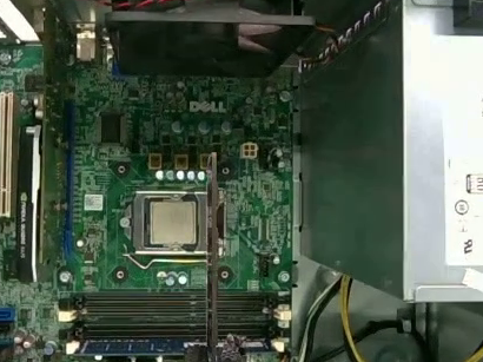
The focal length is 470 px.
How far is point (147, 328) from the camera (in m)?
0.329
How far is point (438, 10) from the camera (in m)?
0.205
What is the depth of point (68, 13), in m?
0.281
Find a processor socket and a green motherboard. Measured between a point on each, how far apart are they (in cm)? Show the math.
Processor socket: pixel (170, 219), depth: about 33.2 cm
Green motherboard: pixel (84, 163), depth: about 33.5 cm
Gap in the image plane: about 7.4 cm
Depth gap = 33.5 - 33.2 = 0.3 cm
Distance = sqrt(gap in the image plane^2 + depth gap^2) = sqrt(7.4^2 + 0.3^2) = 7.4 cm
